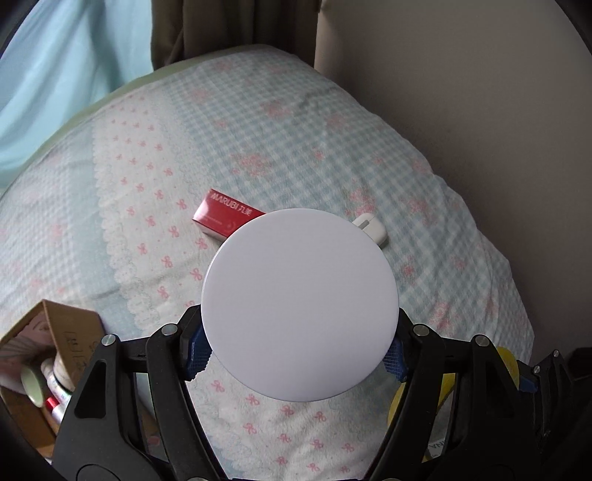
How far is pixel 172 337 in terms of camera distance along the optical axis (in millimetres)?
69

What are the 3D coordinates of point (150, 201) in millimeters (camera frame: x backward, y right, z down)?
(-260, -197, -34)

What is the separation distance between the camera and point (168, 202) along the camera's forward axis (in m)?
0.26

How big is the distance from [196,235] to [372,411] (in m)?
0.30

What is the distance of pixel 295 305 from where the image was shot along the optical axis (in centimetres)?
6.9

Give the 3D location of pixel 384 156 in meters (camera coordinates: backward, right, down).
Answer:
(-0.339, 0.141, -0.112)

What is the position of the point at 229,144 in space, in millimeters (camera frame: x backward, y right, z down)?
(-311, -99, -120)

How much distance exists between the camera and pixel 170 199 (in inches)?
10.43

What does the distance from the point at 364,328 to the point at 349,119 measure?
38.3 cm

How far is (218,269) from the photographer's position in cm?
7.1

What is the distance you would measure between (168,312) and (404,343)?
0.787 ft

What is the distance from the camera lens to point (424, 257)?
273 mm

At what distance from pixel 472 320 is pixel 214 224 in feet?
1.21

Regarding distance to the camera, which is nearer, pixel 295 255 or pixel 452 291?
pixel 295 255

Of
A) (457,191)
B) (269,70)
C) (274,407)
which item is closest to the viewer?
(274,407)

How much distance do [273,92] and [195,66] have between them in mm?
217

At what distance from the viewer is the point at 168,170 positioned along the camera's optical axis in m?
0.28

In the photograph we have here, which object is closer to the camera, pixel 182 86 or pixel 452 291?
pixel 452 291

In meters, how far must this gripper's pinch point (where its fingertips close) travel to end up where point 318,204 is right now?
0.17

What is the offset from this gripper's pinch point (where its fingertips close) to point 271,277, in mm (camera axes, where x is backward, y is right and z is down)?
(59, -8, -18)

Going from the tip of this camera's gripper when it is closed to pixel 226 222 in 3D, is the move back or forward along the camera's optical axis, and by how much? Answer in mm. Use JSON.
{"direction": "forward", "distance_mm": 95}

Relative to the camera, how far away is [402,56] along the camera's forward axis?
1.288 ft

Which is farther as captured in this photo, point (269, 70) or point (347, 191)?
point (269, 70)

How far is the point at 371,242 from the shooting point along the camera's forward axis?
7.8 cm

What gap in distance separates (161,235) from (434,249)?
0.36 meters

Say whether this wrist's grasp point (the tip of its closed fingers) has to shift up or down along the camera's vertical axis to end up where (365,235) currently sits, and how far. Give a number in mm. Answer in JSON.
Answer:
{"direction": "up", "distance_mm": 32}

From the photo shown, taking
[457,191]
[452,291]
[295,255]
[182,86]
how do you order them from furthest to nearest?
[457,191]
[182,86]
[452,291]
[295,255]
